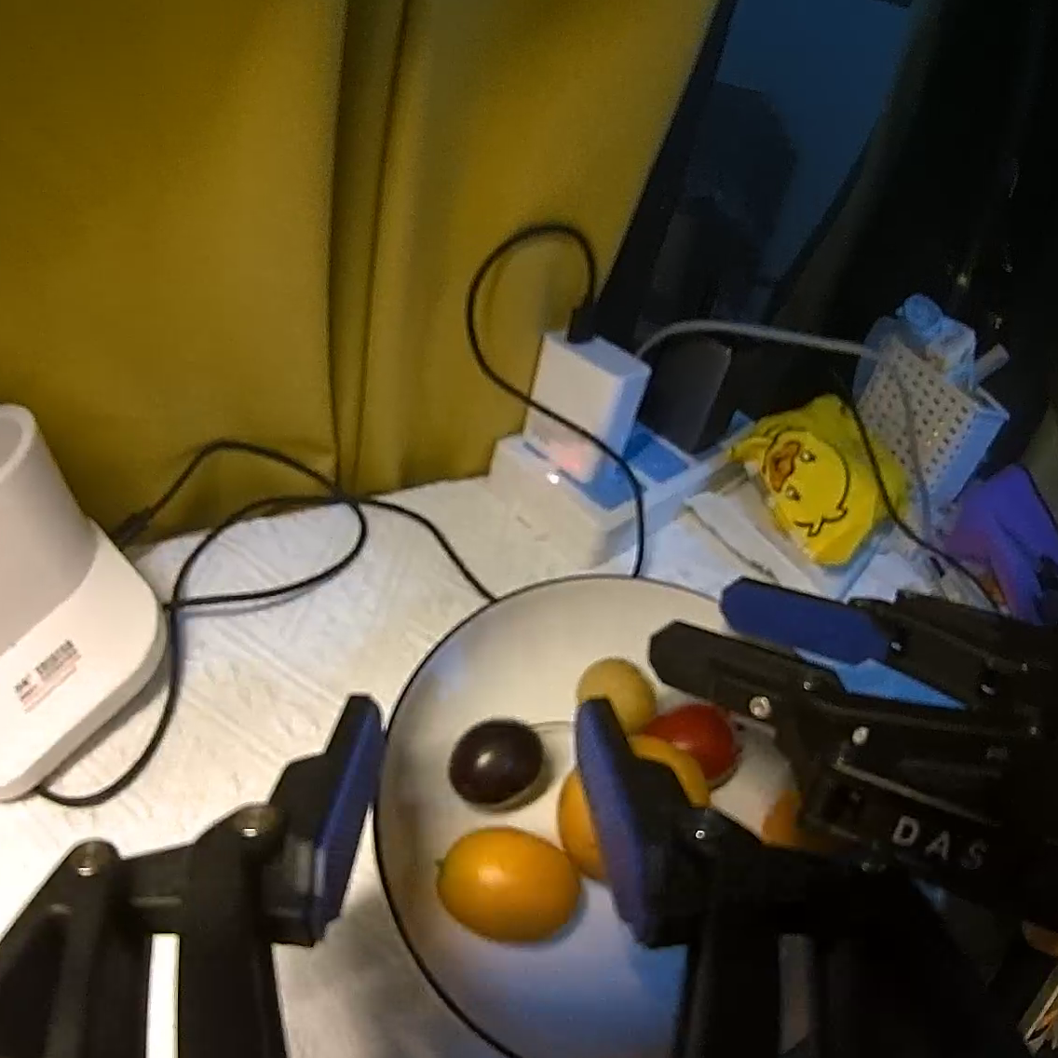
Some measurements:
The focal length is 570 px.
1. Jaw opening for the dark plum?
2.8 cm
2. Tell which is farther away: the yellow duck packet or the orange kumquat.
the yellow duck packet
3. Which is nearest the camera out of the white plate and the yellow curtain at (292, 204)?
the white plate
